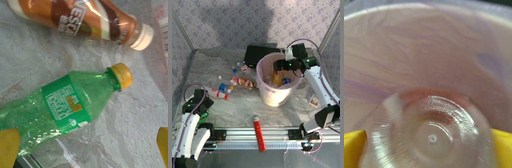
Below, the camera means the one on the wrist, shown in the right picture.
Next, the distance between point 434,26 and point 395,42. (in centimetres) Approx. 4.0 cm.
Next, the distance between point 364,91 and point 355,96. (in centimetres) Approx. 1.2 cm.
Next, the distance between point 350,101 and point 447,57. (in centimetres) Approx. 13.5 cm.
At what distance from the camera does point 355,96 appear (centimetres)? Approx. 17.1 cm.
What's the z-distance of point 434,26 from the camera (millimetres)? Approx. 83 mm.
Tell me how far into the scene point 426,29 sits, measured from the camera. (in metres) Approx. 0.088 m.
